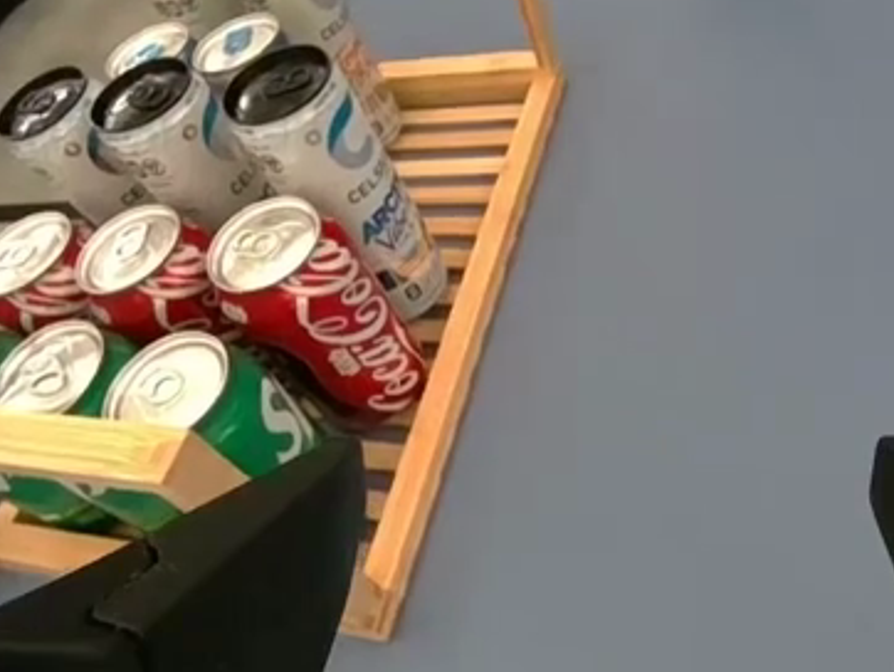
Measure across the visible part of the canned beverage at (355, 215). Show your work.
Real span ≈ 14.8 cm
Edge pixels: (259, 58), (417, 315)
Apparent span = sqrt((417 - 259)^2 + (315 - 58)^2) = 302 px
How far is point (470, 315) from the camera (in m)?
0.423
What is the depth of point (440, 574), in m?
0.364
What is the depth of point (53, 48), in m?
2.901
